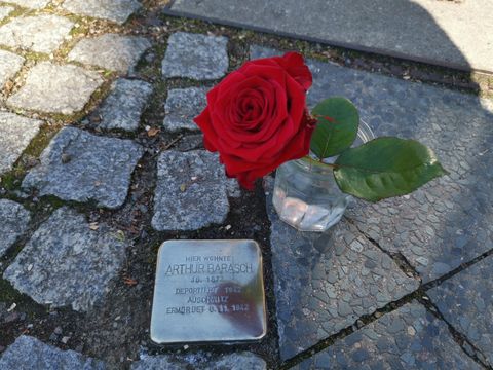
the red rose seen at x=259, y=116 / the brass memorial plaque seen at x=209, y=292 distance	0.192 metres.
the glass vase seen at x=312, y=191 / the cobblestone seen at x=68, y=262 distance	0.222 metres.
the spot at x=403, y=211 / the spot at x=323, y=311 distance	0.132 metres.
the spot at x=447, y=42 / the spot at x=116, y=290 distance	0.470 metres.
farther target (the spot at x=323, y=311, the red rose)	The spot at x=323, y=311.
